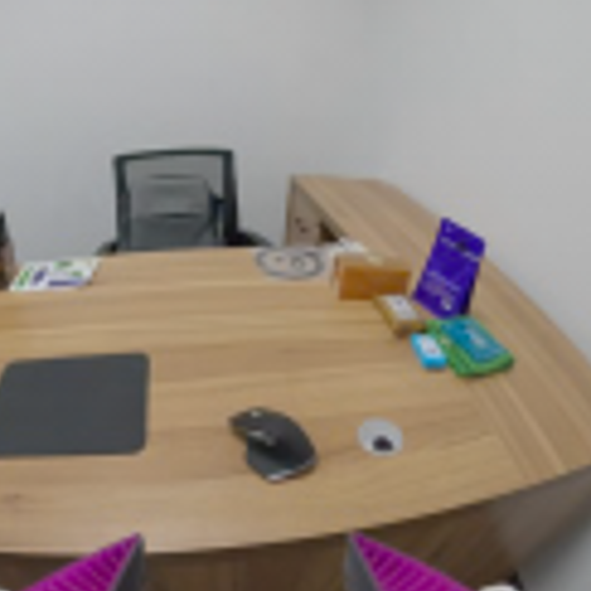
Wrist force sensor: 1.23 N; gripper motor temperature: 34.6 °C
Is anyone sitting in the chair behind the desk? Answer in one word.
No

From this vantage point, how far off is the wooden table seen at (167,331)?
28.3 in

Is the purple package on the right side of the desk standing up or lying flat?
Standing upright

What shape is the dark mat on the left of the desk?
Rectangular with rounded corners

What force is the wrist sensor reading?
The wrist force sensor is reading 1.23 N.

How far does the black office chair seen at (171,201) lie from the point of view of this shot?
52.4 in

